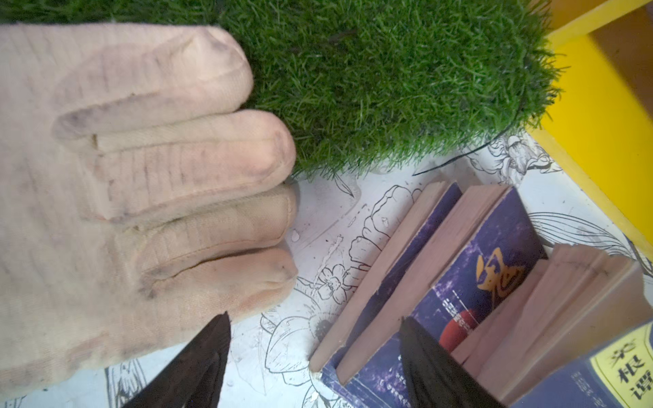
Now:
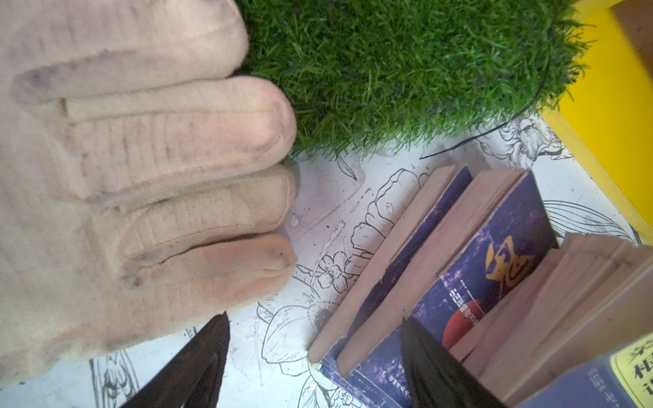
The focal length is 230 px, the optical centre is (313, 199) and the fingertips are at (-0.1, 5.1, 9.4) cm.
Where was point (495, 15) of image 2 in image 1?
[474, 47]
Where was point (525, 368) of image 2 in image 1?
[514, 373]
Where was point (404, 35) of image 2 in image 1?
[392, 66]
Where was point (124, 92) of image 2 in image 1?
[146, 127]
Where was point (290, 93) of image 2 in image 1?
[290, 122]
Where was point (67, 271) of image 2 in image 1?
[91, 284]
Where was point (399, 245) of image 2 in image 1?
[394, 258]
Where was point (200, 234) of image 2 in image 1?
[209, 249]
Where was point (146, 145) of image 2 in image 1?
[164, 171]
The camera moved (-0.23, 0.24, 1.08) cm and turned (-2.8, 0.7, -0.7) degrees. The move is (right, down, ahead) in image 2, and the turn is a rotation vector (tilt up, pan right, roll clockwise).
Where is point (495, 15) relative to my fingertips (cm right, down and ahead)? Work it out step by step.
Match in image 1: (474, 47)
Lens distortion: small
Without the rotation = (474, 47) rotated by (2.8, -0.7, 0.7) degrees = (477, 34)
Parallax in y = 34 - 15 = 19 px
Pixels from centre = 34 - 199 = -165 px
Depth = (focal length * move down - pixels from centre * move ahead) / parallax = (230 * 0.24 - (-165) * 1.08) / 19 = (55.2 - (-178.2)) / 19 = 233.4 / 19 = 12.3 cm
Right of the camera ~ 9.8 cm
Down from the camera ~ -9.2 cm
Offset = (right, down, depth) - fingertips = (9.8, -9.2, 12.3) - (-0.1, 5.1, 9.4) = (9.9, -14.3, 2.9) cm
Between the fingers? no
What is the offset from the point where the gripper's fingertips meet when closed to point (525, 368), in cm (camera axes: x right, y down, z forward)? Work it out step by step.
Match in image 1: (514, 373)
Lens distortion: small
Without the rotation = (514, 373) rotated by (2.8, -0.7, 0.7) degrees = (500, 357)
Parallax in x = 500 - 525 = -25 px
Pixels from centre = 500 - 313 = 187 px
Depth = (focal length * move right - pixels from centre * move ahead) / parallax = (230 * (-0.23) - 187 * 1.08) / (-25) = (-52.9 - 201.96) / (-25) = -254.86 / (-25) = 10.2 cm
Right of the camera ~ 9.5 cm
Down from the camera ~ 7.1 cm
Offset = (right, down, depth) - fingertips = (9.5, 7.1, 10.2) - (-0.1, 5.1, 9.4) = (9.6, 2.0, 0.8) cm
Between the fingers? no
